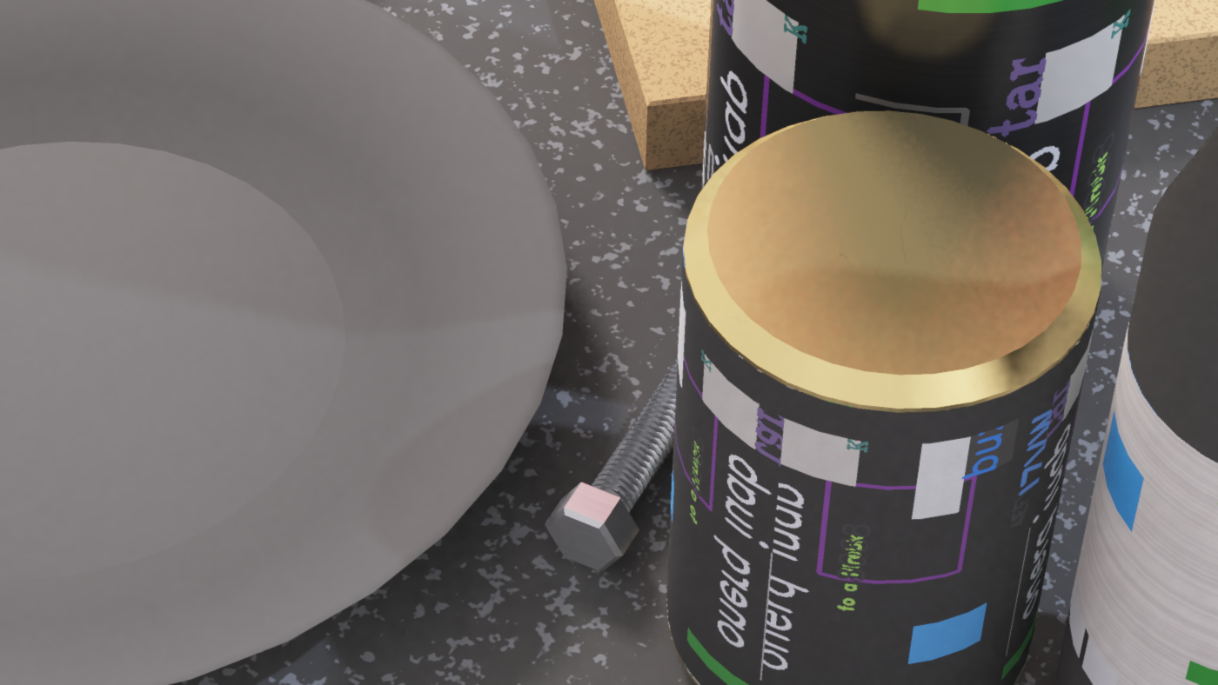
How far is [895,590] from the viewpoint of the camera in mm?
535

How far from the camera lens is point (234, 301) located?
65.4cm

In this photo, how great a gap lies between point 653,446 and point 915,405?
127 mm

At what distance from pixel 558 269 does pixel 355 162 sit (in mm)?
68

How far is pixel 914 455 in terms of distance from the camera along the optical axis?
0.507 metres

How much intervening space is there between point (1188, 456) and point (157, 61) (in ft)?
1.001

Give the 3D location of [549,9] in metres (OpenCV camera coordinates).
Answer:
(-0.015, -0.082, 0.730)

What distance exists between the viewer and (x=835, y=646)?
54.8 cm

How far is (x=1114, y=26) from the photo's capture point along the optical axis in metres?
0.560

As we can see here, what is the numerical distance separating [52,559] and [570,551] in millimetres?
106

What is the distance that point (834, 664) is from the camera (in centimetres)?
55.2

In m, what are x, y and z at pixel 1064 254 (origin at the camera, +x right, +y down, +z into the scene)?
(0.080, -0.015, 0.518)

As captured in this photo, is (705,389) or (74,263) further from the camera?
(74,263)

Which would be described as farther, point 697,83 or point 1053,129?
point 697,83

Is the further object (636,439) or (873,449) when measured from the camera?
(636,439)

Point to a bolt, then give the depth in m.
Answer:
(608, 503), 0.601 m

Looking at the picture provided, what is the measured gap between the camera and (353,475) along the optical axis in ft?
2.011

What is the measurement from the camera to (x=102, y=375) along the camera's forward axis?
0.638 metres
